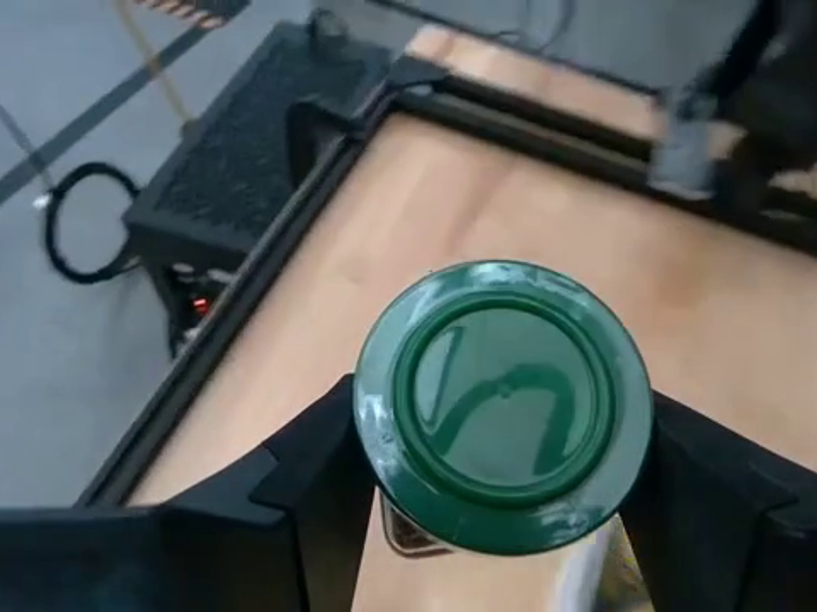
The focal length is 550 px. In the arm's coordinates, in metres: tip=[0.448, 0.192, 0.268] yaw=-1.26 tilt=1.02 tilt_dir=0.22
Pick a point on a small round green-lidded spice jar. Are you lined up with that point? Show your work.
Small round green-lidded spice jar: at (502, 403)
Spot straight below the gripper: (487, 407)
Gap right in the picture ≈ -0.003 m
Gap up in the picture ≈ -0.014 m
Picture right, in the arm's axes = (cos(yaw), sin(yaw)) = (cos(-1.26), sin(-1.26)) = (0.306, -0.952)
Picture up, in the arm's axes = (-sin(yaw), cos(yaw)) = (0.952, 0.306)
Move = gap right * picture right + gap up * picture up = -0.003 * (0.306, -0.952) + (-0.014) * (0.952, 0.306) = (-0.014, -0.001) m
Goal = tip + move = (0.448, 0.192) + (-0.014, -0.001) = (0.434, 0.191) m
Length of the move = sqrt((-0.014)^2 + (-0.001)^2) = 0.014 m
Lined up (within 0.02 m)? 0.014 < 0.02, so yes
